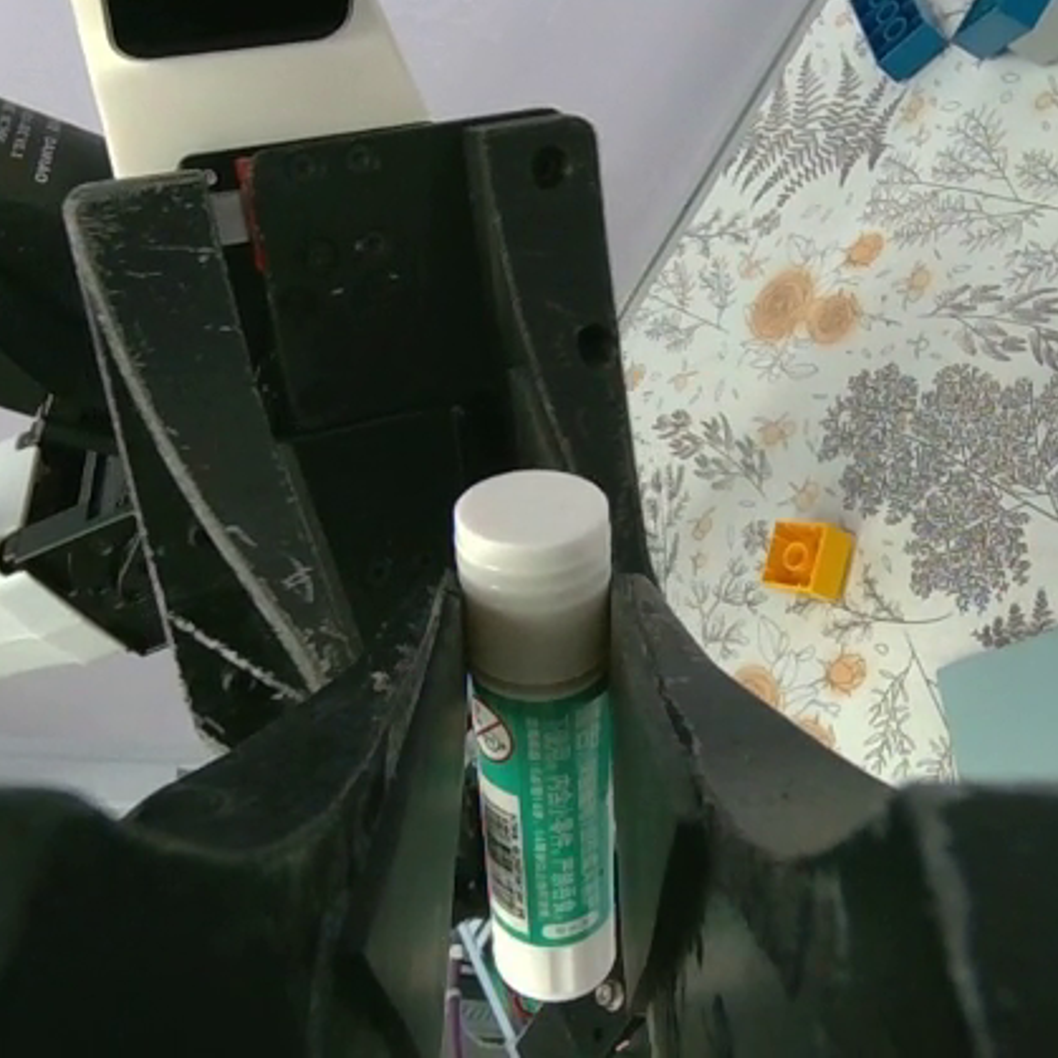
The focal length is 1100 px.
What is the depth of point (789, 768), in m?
0.081
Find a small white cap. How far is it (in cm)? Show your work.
Location: (529, 521)
Endpoints: (532, 470), (532, 688)
Size in the image = 688 - 470 = 218 px
Actual size: about 2.8 cm
Depth = focal length * actual size / size in the image = 1100 * 2.8 / 218 = 14.1 cm
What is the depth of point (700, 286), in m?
0.662
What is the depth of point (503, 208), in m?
0.185
